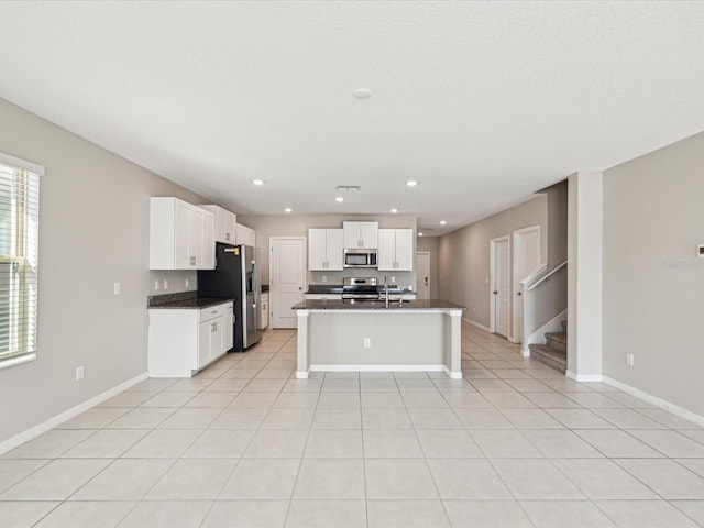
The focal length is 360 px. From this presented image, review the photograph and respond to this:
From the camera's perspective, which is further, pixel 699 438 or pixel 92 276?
pixel 92 276

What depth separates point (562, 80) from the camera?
221 centimetres

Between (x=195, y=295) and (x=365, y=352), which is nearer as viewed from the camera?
(x=365, y=352)

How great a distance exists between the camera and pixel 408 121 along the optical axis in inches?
112

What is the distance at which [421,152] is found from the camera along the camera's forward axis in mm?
3576

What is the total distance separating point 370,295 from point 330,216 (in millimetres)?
1898

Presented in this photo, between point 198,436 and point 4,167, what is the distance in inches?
95.7

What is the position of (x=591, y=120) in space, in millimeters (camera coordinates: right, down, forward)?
(1870, -1122, 2787)

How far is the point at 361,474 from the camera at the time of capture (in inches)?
90.3

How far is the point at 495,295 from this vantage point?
7441 mm

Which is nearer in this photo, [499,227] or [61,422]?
[61,422]

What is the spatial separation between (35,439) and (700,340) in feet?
17.9

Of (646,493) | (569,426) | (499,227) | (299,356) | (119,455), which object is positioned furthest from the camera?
(499,227)

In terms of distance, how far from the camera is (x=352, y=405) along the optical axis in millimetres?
3494

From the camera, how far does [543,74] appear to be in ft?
7.00

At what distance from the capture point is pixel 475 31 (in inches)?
69.3

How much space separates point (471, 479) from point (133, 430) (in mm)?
2636

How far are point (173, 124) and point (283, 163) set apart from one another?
125cm

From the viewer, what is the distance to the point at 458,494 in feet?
6.88

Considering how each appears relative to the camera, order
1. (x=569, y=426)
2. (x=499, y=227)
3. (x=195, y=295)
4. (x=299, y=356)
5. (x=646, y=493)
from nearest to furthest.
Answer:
(x=646, y=493) < (x=569, y=426) < (x=299, y=356) < (x=195, y=295) < (x=499, y=227)

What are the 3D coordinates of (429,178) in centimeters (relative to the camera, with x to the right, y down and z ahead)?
(100, -110, 459)

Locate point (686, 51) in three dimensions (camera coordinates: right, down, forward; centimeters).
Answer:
(180, -114, 191)

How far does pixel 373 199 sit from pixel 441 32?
4.19 metres
